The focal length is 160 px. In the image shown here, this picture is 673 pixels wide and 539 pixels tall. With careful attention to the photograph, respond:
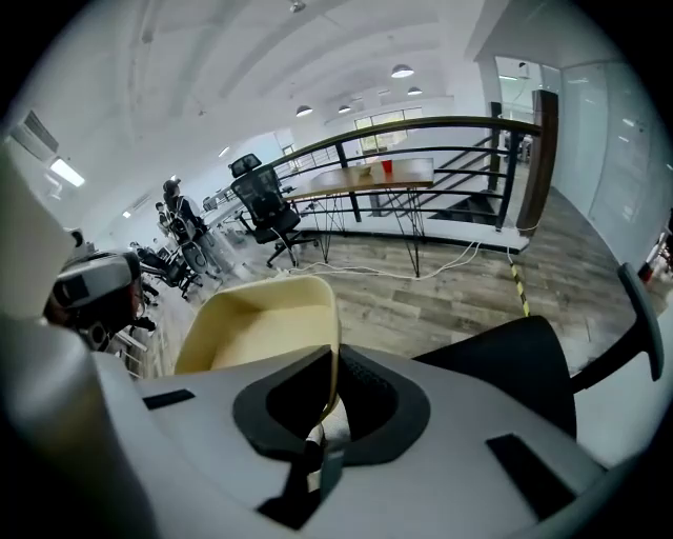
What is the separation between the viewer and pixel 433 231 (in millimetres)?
1341

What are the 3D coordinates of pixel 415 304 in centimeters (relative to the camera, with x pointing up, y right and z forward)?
(-25.4, 55.9, 100.0)

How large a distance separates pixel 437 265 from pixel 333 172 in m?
1.18

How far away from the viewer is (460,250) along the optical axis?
1.17m

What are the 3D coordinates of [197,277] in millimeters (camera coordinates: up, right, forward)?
(-183, -2540, 2413)

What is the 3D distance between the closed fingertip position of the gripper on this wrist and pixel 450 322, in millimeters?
1069

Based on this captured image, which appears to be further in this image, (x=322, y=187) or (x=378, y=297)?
(x=378, y=297)

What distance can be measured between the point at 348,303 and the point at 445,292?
711mm

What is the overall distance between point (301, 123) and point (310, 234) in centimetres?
630.5

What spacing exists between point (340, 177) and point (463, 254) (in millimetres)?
1181

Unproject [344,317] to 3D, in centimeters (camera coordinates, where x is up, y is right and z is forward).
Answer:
(-35.9, 7.5, 111.1)

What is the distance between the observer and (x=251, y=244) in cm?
261.2

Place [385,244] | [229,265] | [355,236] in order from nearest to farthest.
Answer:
[385,244], [355,236], [229,265]

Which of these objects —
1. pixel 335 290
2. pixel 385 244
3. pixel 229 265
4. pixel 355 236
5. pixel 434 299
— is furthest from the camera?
pixel 229 265

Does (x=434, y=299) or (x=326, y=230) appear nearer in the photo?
(x=434, y=299)

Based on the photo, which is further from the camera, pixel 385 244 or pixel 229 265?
pixel 229 265

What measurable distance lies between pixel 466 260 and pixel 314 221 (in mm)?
1809

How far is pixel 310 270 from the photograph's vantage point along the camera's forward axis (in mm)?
1603

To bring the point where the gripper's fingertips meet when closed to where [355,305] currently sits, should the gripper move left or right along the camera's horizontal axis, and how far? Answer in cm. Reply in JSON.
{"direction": "right", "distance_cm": 17.0}

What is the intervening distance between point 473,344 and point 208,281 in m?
3.08

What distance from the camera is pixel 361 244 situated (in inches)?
64.76

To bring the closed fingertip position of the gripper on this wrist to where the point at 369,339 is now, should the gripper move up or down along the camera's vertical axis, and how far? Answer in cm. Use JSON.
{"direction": "down", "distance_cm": 40.2}

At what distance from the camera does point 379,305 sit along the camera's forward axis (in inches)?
42.87

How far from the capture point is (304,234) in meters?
2.17

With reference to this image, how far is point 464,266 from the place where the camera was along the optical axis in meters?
1.05

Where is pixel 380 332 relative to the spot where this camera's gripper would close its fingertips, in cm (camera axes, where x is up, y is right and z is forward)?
(-36.0, 30.2, 84.7)

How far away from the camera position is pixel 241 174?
148.6 centimetres
